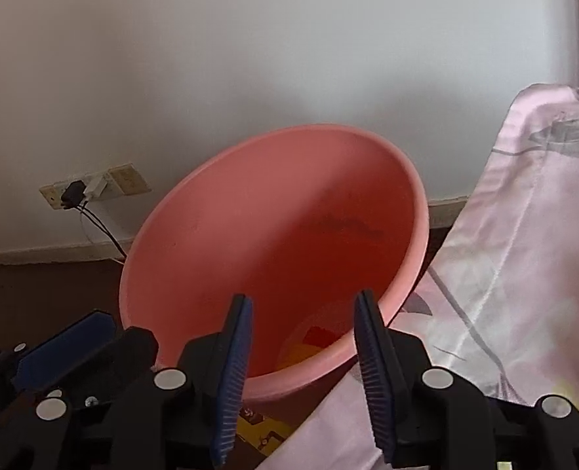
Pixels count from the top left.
> If you stretched a string from the floral cloth at (550, 240) straight to the point at (74, 219), how long would it be, in meters? Return JSON.
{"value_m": 1.253}
> If you stretched a string from the point at (160, 31) straight to the point at (549, 361), how long would it be, in meters? Return JSON.
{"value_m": 0.720}
> If you stretched a string from the point at (6, 307) straight to the point at (3, 240), how long would it be, in meters? Return JSON.
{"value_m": 0.287}
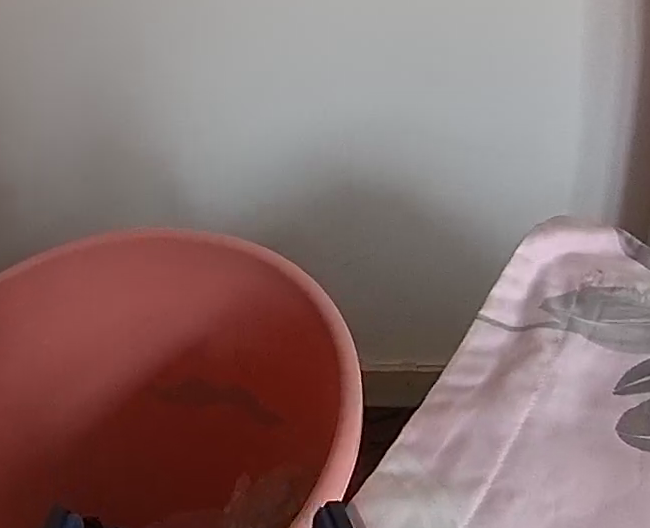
> If you stretched a string from the bucket at (114, 354) straight to the point at (93, 157), how long would it be, in meters? Return JSON.
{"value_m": 0.395}
> If you stretched a string from the point at (49, 339) straight to the point at (274, 59), how long would it be, in meters? Return JSON.
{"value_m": 0.380}
> If you stretched a string from the point at (308, 309) straight to the point at (545, 214), how long would it be, in meters? Return JSON.
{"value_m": 0.491}
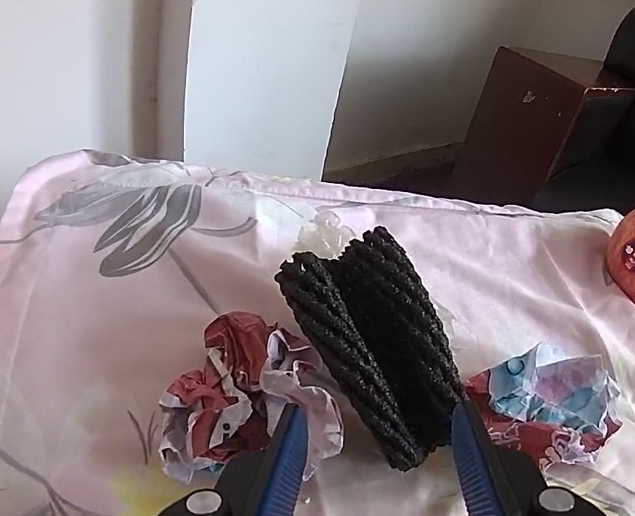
> If you stretched a string from the crumpled red-and-white wrapper at (236, 398) straight to the pink flowered cloth at (86, 270), how long would it be, in meters? Return JSON.
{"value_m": 0.136}
> If you stretched a string from the point at (358, 355) straight to the point at (542, 377), how long would it be, in meters? Return JSON.
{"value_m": 0.111}
> If you stretched a string from the point at (52, 337) straight to the point at (137, 399), how long would it be, in meters? Return JSON.
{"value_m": 0.060}
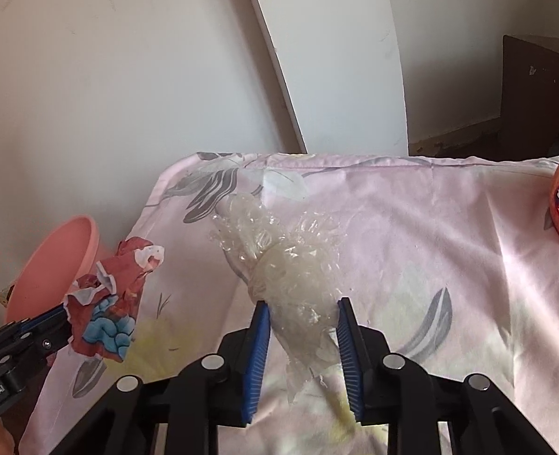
> If you stretched a string from the cloth at (441, 253) straight to the point at (405, 373), how long would it be, in meters? Return JSON.
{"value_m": 0.141}
> If you stretched a string from the point at (176, 11) straight to the basin at (63, 253), how long would it be, in meters? Return JSON.
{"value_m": 0.527}
> If you stretched a string from the point at (263, 40) straight to the point at (526, 389), how long would it be, in meters? Return JSON.
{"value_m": 0.713}
